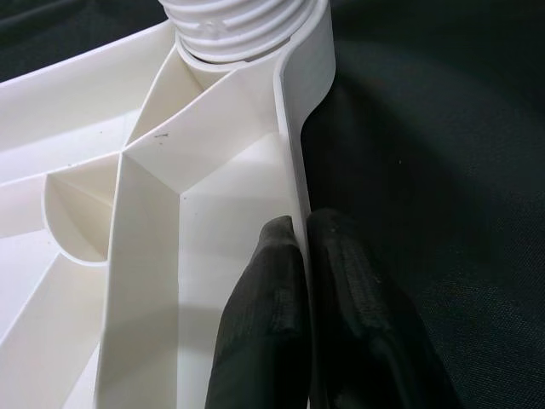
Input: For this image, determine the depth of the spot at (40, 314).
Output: about 0.136 meters
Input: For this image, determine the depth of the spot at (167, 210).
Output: about 0.158 meters
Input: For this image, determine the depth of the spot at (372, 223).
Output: about 0.128 meters
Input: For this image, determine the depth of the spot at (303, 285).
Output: about 0.065 meters
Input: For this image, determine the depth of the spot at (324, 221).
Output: about 0.081 meters
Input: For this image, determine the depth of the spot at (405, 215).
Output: about 0.126 meters
